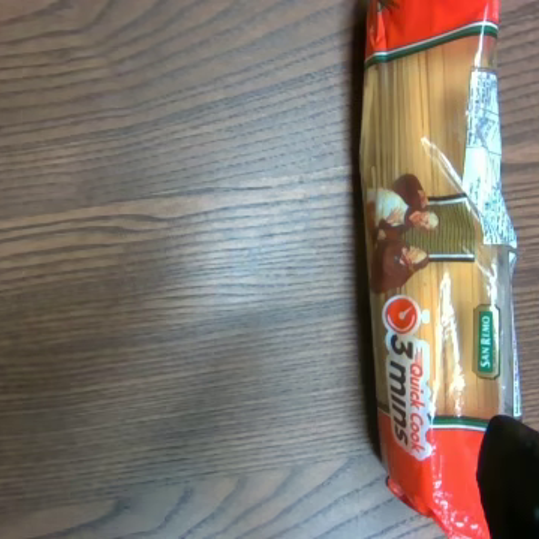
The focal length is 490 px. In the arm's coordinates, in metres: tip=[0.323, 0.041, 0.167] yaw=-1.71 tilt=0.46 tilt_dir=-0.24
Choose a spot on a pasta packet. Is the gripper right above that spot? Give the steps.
Pasta packet: at (442, 238)
Where the gripper would land: (199, 333)
Offset right in the picture ~ 0.111 m
Offset up in the picture ~ 0.051 m
Picture right, in the arm's axes = (cos(yaw), sin(yaw)) = (cos(-1.71), sin(-1.71)) = (-0.139, -0.990)
Picture up, in the arm's axes = (-sin(yaw), cos(yaw)) = (0.990, -0.139)
Move = offset right * picture right + offset up * picture up = 0.111 * (-0.139, -0.990) + 0.051 * (0.990, -0.139) = (0.035, -0.117) m
Goal = tip + move = (0.323, 0.041) + (0.035, -0.117) = (0.358, -0.076) m
Distance to move = sqrt(0.035**2 + (-0.117)**2) = 0.122 m
Lined up (within 0.02 m)? 0.122 >= 0.02, so no
